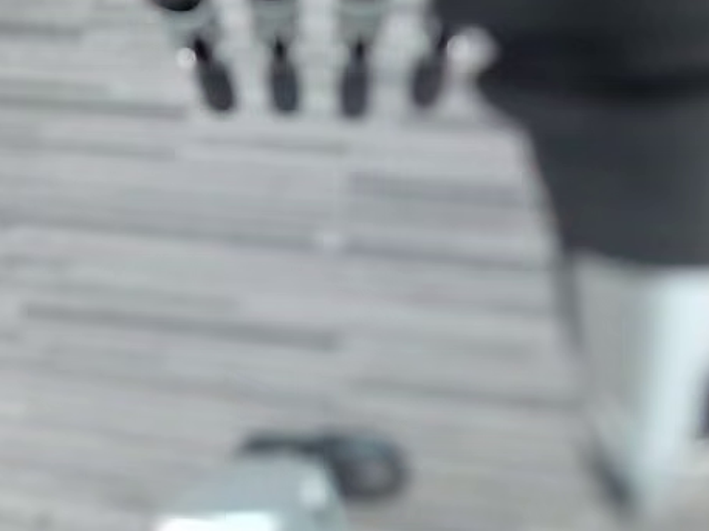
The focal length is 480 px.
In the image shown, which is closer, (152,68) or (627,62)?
(627,62)

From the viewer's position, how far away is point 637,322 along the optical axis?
0.174 m

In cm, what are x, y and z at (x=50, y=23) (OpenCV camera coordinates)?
(-41.6, -33.0, 65.4)

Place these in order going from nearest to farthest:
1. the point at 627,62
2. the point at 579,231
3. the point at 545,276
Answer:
the point at 627,62 < the point at 579,231 < the point at 545,276

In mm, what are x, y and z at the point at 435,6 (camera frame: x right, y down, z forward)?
(19, -62, 120)

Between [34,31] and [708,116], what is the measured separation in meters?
0.792

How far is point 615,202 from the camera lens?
0.146m

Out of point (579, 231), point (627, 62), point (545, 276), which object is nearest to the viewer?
point (627, 62)

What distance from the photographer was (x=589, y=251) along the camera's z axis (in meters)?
0.166

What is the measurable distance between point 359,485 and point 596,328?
34.6cm

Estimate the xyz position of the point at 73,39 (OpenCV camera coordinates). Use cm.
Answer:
(-37.9, -30.4, 64.5)

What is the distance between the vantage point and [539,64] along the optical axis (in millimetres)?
127

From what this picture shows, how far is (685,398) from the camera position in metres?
0.190

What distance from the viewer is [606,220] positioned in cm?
15.3

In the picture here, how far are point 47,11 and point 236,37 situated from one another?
0.887 feet

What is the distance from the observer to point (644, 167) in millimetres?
134

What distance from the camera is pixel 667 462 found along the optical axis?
0.214 meters

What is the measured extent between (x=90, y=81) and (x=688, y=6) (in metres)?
0.686

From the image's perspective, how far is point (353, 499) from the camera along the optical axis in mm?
468

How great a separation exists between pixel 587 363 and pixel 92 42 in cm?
71.3

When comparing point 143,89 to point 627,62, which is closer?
point 627,62

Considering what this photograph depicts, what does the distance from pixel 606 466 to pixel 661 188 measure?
158 millimetres

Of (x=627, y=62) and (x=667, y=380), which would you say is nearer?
(x=627, y=62)
